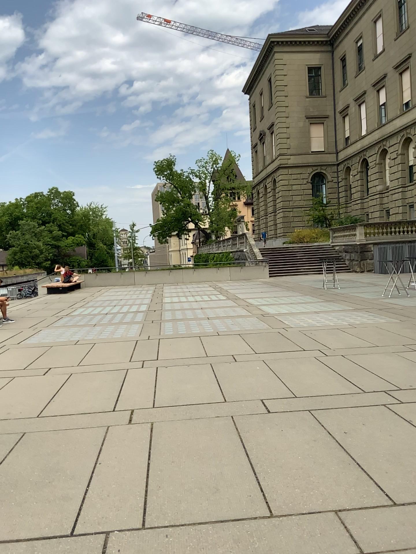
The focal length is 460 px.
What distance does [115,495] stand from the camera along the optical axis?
2.95 metres

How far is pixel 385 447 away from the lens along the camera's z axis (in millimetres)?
3484

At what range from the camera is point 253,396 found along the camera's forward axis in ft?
15.7

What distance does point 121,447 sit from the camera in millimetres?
3656

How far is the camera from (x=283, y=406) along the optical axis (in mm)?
4457

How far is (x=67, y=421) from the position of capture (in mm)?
4273

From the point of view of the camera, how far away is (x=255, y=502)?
9.23 ft

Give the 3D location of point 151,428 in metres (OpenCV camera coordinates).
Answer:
(-0.50, 1.34, 4.03)

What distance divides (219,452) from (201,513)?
80 cm

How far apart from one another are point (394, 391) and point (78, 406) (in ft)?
10.6

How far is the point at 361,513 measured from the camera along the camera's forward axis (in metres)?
2.66

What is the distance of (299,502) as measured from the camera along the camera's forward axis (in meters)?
2.79

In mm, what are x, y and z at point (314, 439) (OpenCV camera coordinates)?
(843, 1313, 3693)

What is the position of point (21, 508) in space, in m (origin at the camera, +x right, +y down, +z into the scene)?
(-1.16, 1.45, 2.87)
